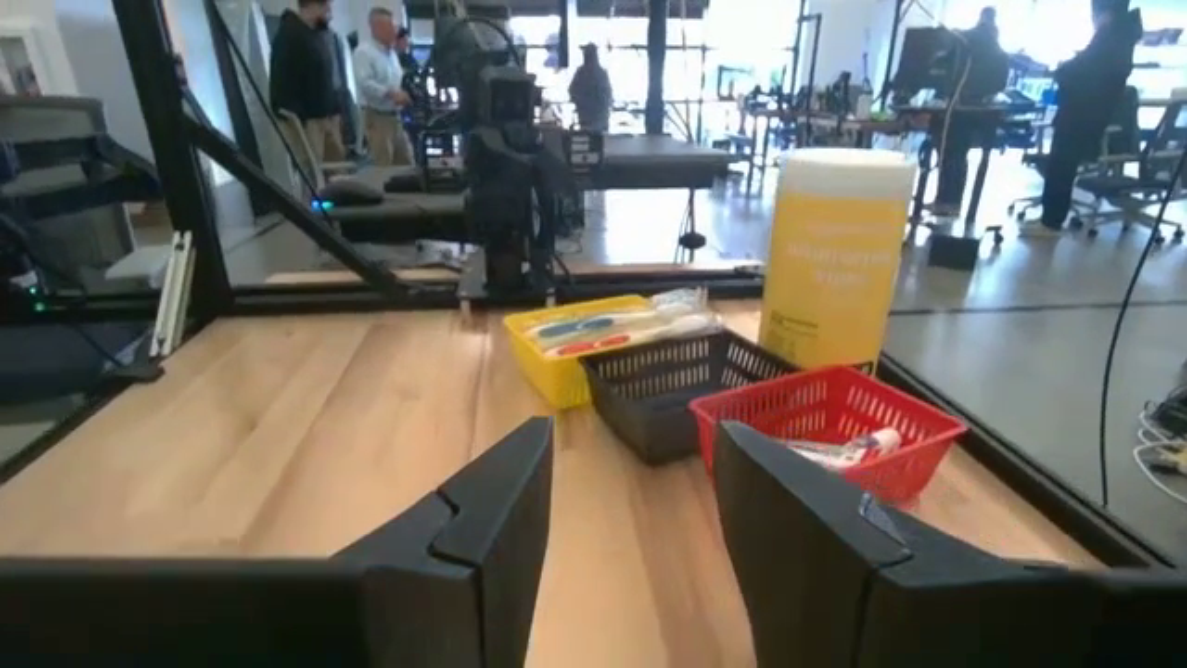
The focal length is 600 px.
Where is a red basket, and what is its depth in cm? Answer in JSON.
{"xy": [826, 405], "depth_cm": 47.9}
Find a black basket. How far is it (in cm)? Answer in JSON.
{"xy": [653, 377], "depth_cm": 53.3}
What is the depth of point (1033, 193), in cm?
421.4
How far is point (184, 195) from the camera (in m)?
0.66
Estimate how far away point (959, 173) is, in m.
3.84
